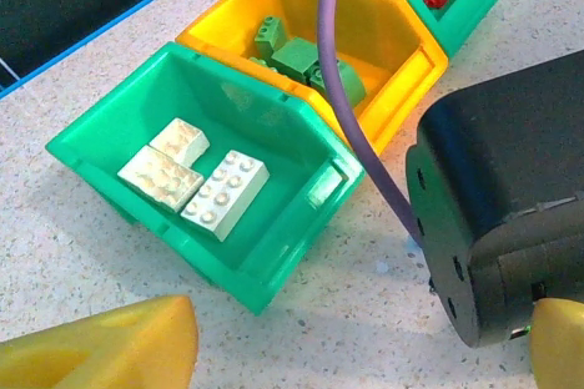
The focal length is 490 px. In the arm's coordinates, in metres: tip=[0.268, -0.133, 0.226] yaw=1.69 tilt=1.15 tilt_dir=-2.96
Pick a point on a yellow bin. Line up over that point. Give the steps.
Yellow bin: at (407, 91)
Where the gripper would land: below the image
Offset right in the image: about 0.011 m
Offset up in the image: about 0.233 m
Image right, in the arm's axes = (cos(yaw), sin(yaw)) = (cos(1.69), sin(1.69)) = (-0.119, 0.993)
Image up, in the arm's axes = (-sin(yaw), cos(yaw)) = (-0.993, -0.119)
Move = offset right * image right + offset up * image up = 0.011 * (-0.119, 0.993) + 0.233 * (-0.993, -0.119) = (-0.233, -0.017) m
Target = tip + move = (0.268, -0.133) + (-0.233, -0.017) = (0.035, -0.150) m
Length of the move = sqrt((-0.233)^2 + (-0.017)^2) = 0.234 m
Lined up to begin with (within 0.02 m)? 0.234 >= 0.02, so no
